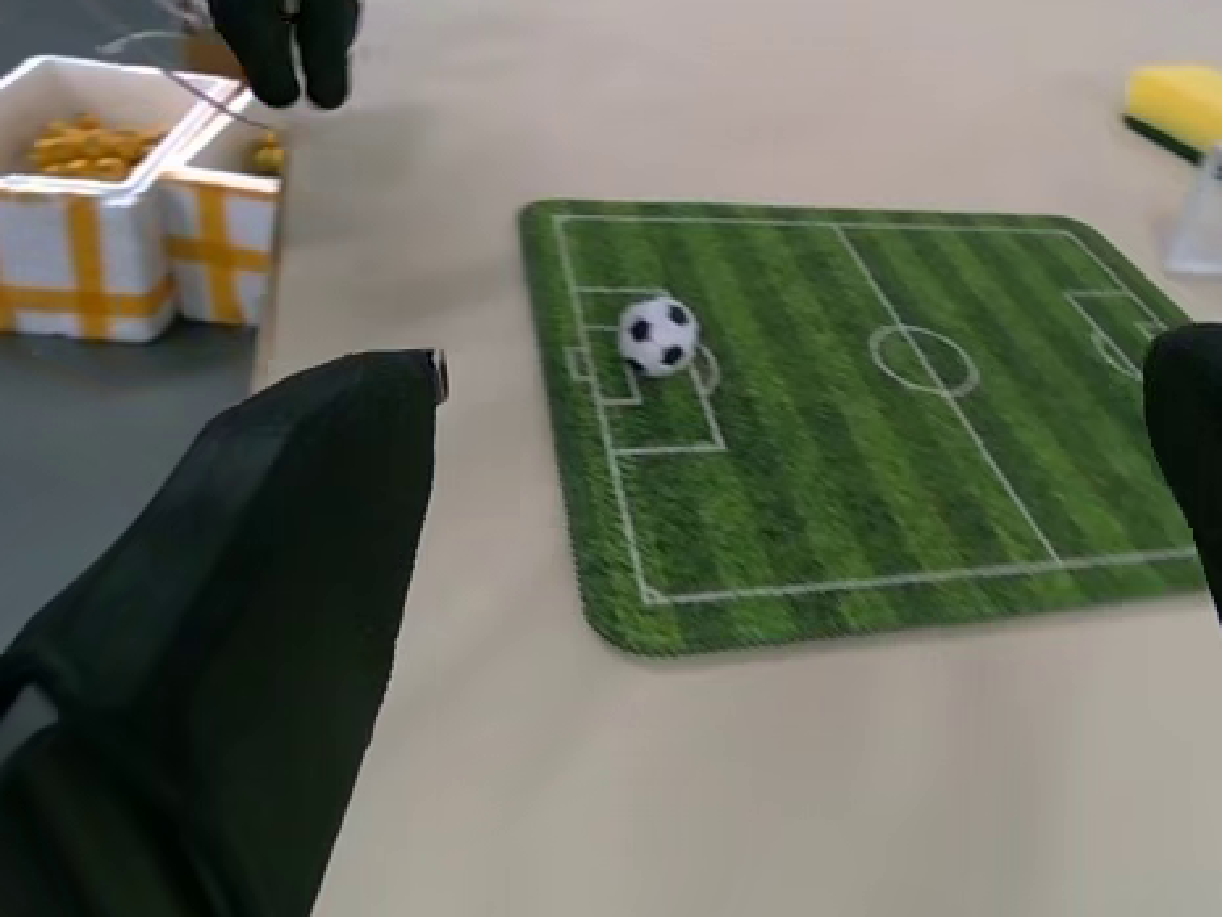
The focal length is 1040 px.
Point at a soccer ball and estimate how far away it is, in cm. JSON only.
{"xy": [658, 329], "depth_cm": 29.6}
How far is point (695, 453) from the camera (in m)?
0.275
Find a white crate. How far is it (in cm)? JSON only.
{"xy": [3, 277], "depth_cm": 128.5}
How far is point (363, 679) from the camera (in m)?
0.081
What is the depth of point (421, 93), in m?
0.445
